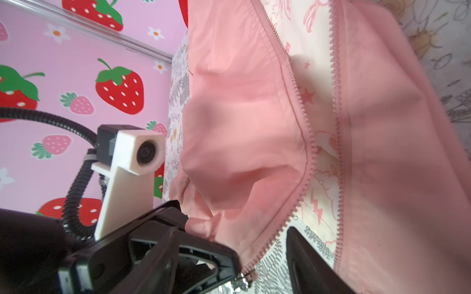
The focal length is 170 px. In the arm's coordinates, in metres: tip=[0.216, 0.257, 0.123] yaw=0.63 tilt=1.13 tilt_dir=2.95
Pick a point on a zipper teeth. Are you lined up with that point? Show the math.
Zipper teeth: pixel (311, 148)
Going straight down, the gripper lands at: (266, 230)
Error right in the picture: about 0.023 m
Error up in the picture: about 0.052 m
Picture right, in the arm's axes = (cos(yaw), sin(yaw)) = (cos(0.63), sin(0.63)) = (0.808, 0.589)
Picture up, in the arm's axes = (-sin(yaw), cos(yaw)) = (-0.589, 0.808)
Move = error right * picture right + error up * picture up = 0.023 * (0.808, 0.589) + 0.052 * (-0.589, 0.808) = (-0.012, 0.056) m
New position = tip + move = (0.216, 0.257) + (-0.012, 0.056) = (0.204, 0.313) m
Length of the move = sqrt((-0.012)^2 + 0.056^2) = 0.057 m
Lined up (within 0.02 m)? 0.057 >= 0.02, so no
